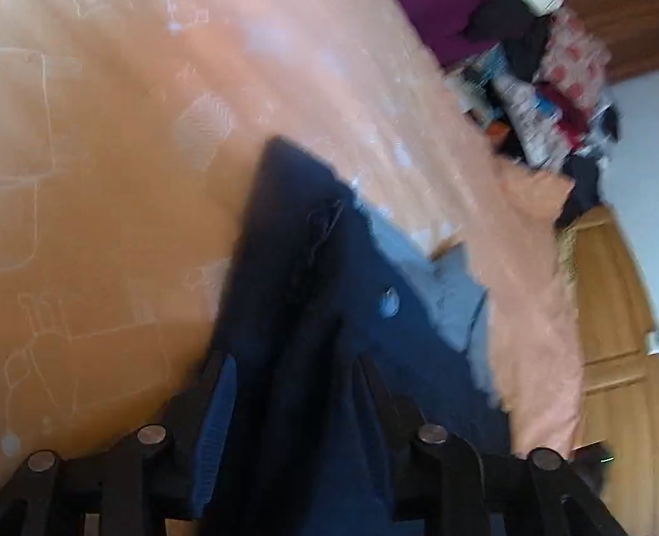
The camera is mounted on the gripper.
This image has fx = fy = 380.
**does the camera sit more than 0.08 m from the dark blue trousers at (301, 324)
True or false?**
True.

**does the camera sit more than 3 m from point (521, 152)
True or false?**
False.

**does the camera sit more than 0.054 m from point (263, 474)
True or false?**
True.

